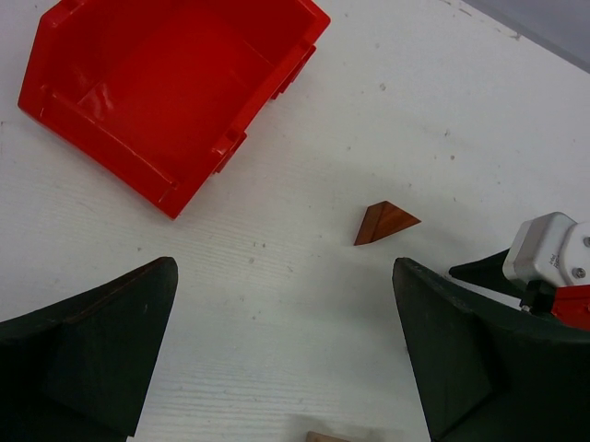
Need depth of the surface at (x=105, y=45) from the camera. Answer in cm. Leave out the unit.
Answer:
24.1
I'd like to know which is nearer the camera: the surface at (x=124, y=86) or the surface at (x=490, y=414).
Answer:
surface at (x=490, y=414)
Please tell me the depth of the surface at (x=82, y=356) as seen from the camera. Answer in cm. Leave out the unit.
Answer:
8.6
Please compare the surface at (x=363, y=330) and the surface at (x=68, y=155) and say which is nearer to the camera.
Answer:
surface at (x=68, y=155)
How far is the surface at (x=138, y=233) from me, looking through this camera? Answer in cm. Leave out the unit.
Answer:
26.4
